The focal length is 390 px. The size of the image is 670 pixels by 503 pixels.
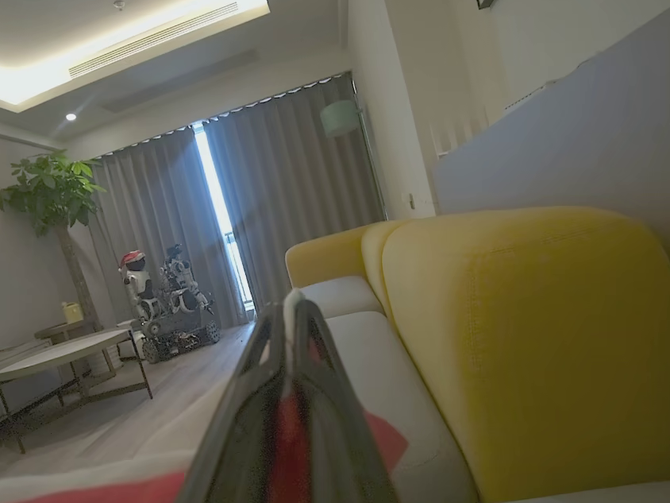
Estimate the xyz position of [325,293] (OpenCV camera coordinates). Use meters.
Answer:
(-0.061, 0.255, 2.358)

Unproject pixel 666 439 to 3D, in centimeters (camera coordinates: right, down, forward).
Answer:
(45.7, 26.0, 55.7)

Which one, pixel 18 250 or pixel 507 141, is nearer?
pixel 507 141

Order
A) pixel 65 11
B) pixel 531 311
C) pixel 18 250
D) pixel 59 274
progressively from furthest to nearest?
pixel 59 274
pixel 18 250
pixel 65 11
pixel 531 311

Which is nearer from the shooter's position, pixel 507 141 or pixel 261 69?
pixel 507 141

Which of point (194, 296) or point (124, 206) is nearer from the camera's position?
point (194, 296)

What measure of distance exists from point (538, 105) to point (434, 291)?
1.535 ft

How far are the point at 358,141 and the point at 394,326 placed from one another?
2589 millimetres

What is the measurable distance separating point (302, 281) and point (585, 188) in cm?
240.8

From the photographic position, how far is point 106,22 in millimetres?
2663

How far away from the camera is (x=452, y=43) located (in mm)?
1854

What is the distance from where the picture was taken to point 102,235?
3.899 metres

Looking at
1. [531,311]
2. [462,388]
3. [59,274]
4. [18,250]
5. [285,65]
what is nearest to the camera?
[531,311]

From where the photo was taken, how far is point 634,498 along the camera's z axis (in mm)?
443

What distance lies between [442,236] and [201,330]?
3.062 metres

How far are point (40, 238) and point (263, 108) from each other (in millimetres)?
2366

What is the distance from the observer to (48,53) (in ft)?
8.935

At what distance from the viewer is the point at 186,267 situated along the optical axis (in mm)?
3581

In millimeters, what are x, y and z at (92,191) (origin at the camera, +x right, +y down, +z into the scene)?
(-2176, -552, 3322)

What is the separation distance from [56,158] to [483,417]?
3.813 metres

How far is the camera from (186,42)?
2.986m

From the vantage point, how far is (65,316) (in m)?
2.878

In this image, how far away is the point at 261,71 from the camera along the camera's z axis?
12.490 ft
